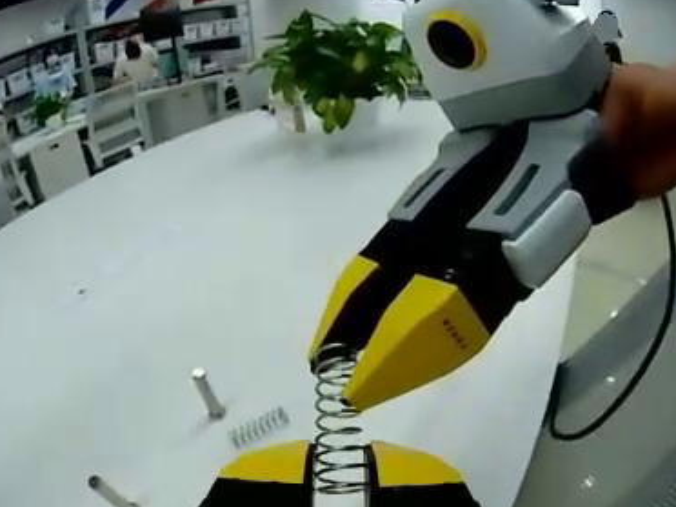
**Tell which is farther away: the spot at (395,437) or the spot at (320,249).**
spot at (320,249)

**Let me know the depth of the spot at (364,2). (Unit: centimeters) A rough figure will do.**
529

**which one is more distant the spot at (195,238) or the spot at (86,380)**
spot at (195,238)

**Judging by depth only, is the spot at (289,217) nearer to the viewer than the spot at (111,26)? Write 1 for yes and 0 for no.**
1

